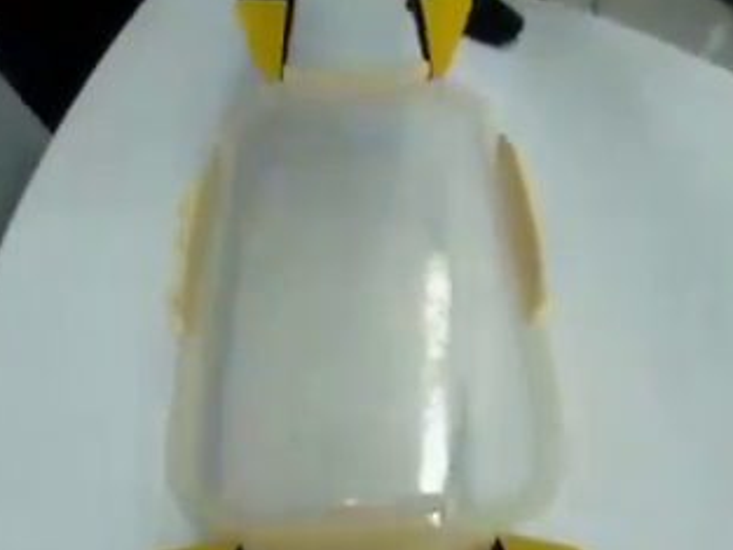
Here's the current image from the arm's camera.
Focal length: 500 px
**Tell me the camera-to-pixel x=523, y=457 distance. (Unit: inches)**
approx. 7.7in

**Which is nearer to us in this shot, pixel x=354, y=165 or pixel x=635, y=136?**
pixel x=354, y=165

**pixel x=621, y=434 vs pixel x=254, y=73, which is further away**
pixel x=254, y=73

